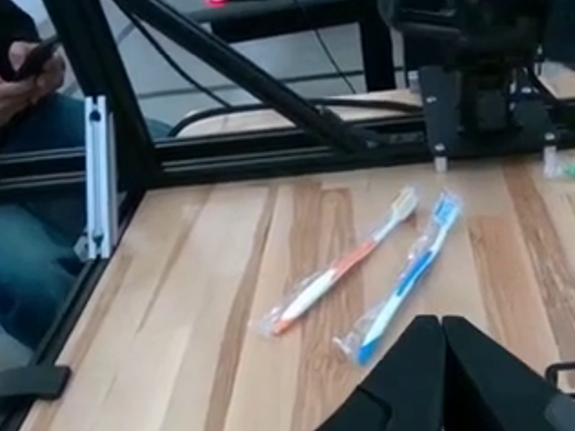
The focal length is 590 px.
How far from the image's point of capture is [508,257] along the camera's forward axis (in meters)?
0.45

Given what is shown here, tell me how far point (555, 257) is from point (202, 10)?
674 mm

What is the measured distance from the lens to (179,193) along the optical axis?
2.069 ft

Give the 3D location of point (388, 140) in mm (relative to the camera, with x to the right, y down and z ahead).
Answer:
(104, -76, 597)

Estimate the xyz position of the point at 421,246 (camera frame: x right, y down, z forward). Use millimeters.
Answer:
(111, 25, 478)

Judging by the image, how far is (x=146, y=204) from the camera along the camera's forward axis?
2.044 ft

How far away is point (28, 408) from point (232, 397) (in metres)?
0.14

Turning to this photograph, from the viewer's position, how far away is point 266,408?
1.267 feet

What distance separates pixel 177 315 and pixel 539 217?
31.1 centimetres

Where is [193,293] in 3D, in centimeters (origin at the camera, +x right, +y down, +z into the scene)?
(-7.4, 6.4, 49.6)

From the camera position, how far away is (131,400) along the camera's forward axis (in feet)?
1.36

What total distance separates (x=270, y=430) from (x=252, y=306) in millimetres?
117

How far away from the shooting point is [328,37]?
1.00 meters

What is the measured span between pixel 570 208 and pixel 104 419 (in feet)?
1.31

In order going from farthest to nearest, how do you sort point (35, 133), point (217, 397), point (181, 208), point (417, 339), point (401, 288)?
point (35, 133), point (181, 208), point (401, 288), point (217, 397), point (417, 339)

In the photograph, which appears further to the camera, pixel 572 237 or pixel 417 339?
pixel 572 237

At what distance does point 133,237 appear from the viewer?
1.906ft

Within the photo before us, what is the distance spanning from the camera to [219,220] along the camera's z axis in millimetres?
576

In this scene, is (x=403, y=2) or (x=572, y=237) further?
(x=572, y=237)

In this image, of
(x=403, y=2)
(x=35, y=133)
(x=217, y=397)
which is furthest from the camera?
(x=35, y=133)

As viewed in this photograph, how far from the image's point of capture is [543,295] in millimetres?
411

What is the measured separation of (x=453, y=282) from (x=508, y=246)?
6.2 cm

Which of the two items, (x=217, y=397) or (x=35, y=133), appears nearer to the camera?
(x=217, y=397)
